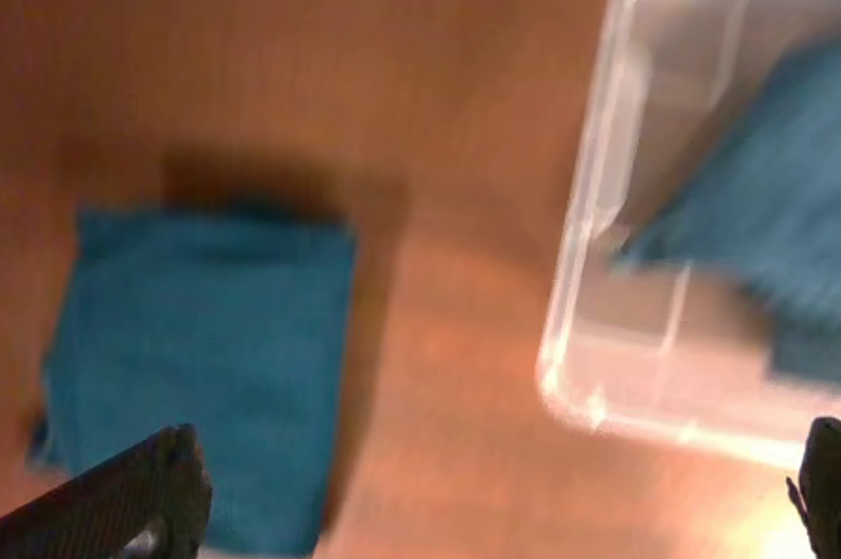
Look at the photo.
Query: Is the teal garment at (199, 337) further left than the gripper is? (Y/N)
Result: Y
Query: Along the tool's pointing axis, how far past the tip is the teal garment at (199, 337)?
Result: about 25.0 centimetres
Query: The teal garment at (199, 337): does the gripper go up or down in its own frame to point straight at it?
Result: down
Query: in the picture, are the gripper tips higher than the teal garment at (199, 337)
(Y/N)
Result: N
